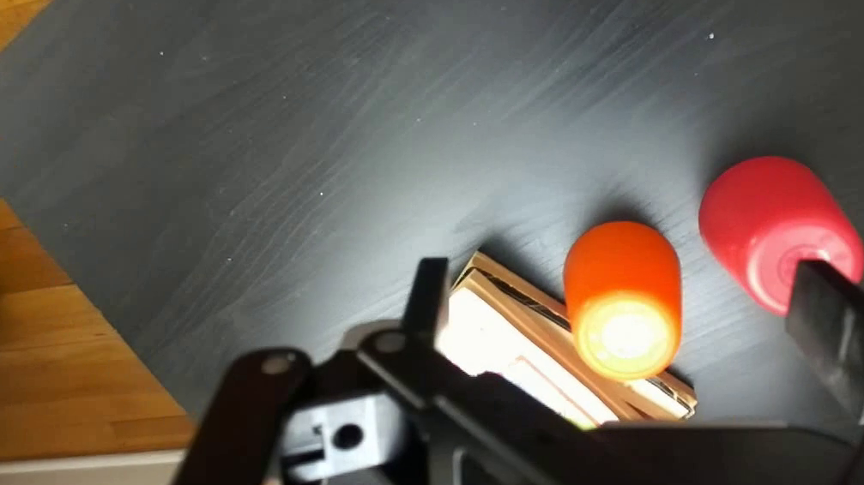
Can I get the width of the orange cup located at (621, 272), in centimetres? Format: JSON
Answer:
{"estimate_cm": 6.2}
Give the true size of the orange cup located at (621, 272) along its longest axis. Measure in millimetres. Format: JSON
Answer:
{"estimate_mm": 98}
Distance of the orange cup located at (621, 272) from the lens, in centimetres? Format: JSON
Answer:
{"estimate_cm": 34.4}
